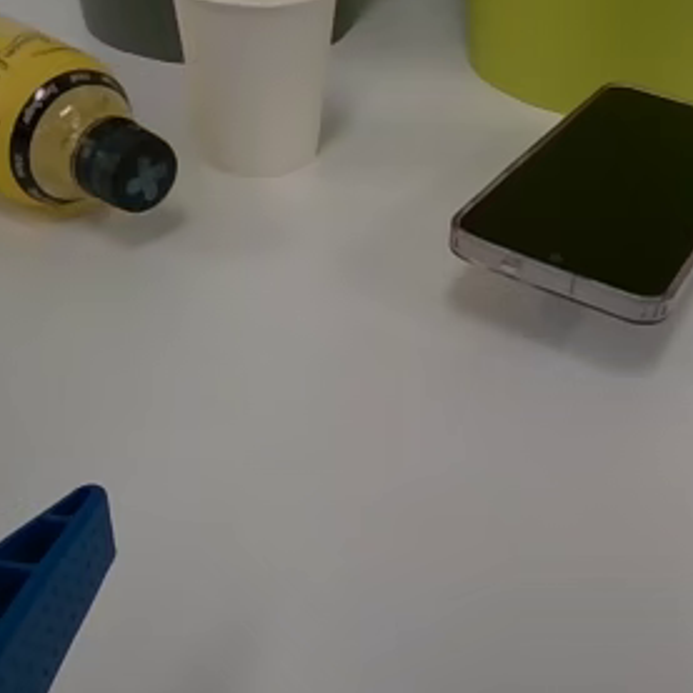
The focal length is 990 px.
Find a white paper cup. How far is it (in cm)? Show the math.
Location: (256, 48)
Endpoints: (186, 63), (326, 63)
Apparent size = 326 − 186 = 140 px
Physical size ≈ 5.7 cm
Depth = focal length × physical size / apparent size = 990 × 5.7 / 140 = 40.3 cm
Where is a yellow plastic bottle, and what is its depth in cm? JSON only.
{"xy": [11, 108], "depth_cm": 35.6}
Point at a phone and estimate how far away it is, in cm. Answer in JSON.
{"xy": [624, 203], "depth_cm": 35.7}
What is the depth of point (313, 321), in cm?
34.4
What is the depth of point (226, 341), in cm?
33.1
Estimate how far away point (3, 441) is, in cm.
28.3
